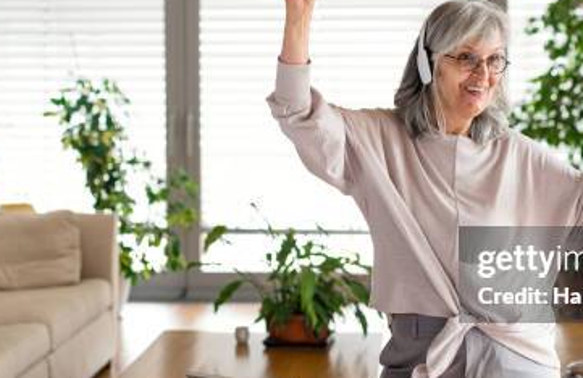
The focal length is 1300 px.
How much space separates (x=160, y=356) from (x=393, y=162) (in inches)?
79.1

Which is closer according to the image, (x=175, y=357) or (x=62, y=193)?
(x=175, y=357)

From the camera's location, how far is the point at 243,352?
14.8 feet

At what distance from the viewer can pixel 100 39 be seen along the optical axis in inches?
276

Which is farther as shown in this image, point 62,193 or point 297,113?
point 62,193

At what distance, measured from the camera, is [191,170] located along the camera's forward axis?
6.99 meters

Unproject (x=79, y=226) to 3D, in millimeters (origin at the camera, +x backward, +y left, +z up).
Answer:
(-5531, 885, -159)

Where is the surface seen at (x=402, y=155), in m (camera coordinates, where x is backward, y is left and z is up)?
(-2.66, -0.23, 0.07)

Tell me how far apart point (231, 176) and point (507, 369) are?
14.8 ft

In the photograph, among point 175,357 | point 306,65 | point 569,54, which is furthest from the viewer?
point 569,54

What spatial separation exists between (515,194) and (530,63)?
4.27 m

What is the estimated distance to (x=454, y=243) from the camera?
8.53 ft

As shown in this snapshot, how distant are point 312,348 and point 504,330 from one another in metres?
2.05

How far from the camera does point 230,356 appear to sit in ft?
14.7

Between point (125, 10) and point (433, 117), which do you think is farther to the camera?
point (125, 10)

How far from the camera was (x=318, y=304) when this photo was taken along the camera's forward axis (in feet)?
15.0

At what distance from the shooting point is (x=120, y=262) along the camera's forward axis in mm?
6305

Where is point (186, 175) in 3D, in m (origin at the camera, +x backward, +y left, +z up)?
(-6.72, 0.54, 0.07)

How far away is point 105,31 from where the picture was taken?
23.0 ft

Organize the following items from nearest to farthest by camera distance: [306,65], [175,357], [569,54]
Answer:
1. [306,65]
2. [175,357]
3. [569,54]

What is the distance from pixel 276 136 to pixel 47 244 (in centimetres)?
191

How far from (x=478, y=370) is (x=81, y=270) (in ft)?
10.6

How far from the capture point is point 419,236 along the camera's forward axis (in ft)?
8.53
